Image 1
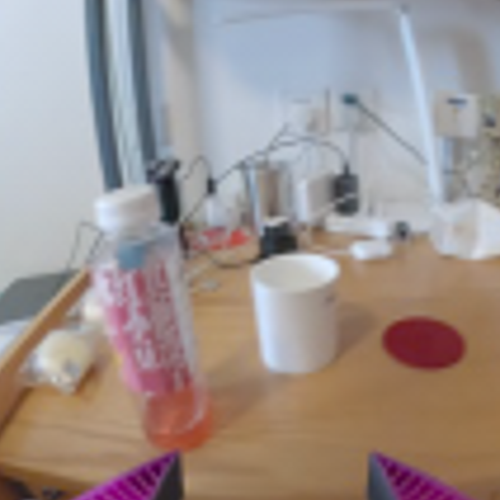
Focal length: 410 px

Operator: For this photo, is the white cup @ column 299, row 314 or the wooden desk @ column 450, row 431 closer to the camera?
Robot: The wooden desk
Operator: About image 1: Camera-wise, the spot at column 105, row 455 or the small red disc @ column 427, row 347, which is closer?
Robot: The spot at column 105, row 455
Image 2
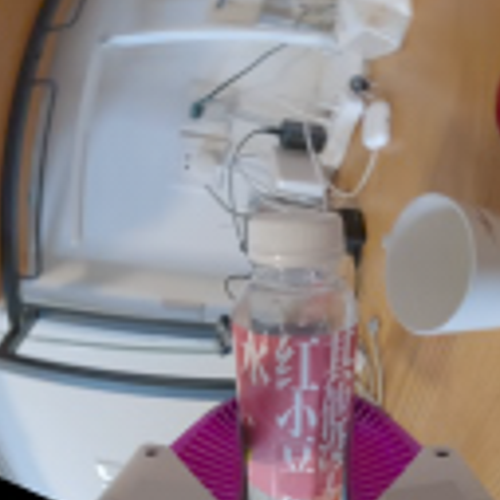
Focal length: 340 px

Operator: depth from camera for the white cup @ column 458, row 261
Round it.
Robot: Around 16 cm
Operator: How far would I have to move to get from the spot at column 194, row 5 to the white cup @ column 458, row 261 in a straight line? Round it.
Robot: Around 56 cm
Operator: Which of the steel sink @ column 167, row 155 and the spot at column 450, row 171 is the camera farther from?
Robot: The steel sink @ column 167, row 155
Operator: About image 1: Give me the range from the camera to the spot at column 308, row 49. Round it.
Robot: Around 66 cm
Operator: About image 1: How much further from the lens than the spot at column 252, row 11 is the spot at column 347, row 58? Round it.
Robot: Around 10 cm
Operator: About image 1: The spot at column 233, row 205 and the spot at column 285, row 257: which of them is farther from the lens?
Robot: The spot at column 233, row 205
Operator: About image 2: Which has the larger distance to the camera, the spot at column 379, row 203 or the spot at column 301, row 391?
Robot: The spot at column 379, row 203
